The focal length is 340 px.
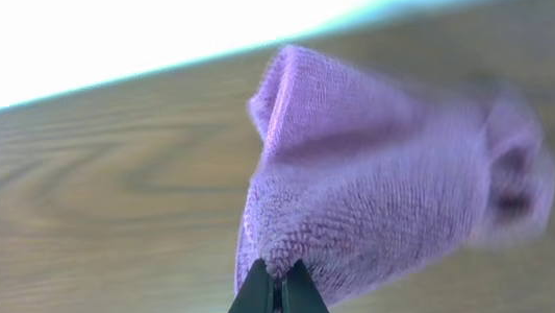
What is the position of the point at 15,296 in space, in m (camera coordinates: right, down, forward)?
(-0.251, 0.134, 0.315)

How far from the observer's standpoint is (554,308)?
0.728ft

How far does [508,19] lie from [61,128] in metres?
0.423

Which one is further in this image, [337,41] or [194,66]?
[194,66]

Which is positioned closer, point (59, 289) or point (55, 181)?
point (59, 289)

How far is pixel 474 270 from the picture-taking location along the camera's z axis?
0.237 metres

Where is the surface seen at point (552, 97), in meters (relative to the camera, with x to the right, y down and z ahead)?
(0.203, -0.043, 0.250)

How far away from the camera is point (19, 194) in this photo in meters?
0.340

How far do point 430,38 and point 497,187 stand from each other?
13.0 centimetres

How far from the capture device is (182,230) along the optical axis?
0.957 ft

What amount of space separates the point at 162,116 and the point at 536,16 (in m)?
0.325

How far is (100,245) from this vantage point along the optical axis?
1.005 feet

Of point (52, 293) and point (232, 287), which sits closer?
point (232, 287)

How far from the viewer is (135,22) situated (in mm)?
298

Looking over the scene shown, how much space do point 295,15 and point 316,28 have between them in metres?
0.023

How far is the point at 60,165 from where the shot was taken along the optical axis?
336mm

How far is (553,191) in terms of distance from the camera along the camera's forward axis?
23.7 centimetres
